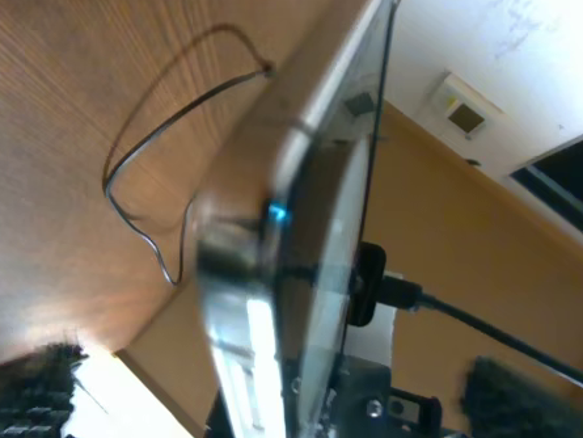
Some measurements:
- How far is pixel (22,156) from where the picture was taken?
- 23.1 centimetres, roughly.
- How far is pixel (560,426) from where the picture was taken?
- 6.8 centimetres, roughly.
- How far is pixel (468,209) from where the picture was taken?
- 94.6 centimetres, roughly.
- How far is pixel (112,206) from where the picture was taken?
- 36.2 centimetres, roughly.
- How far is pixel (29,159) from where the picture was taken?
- 23.6 centimetres, roughly.
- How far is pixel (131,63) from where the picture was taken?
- 25.3 centimetres, roughly.
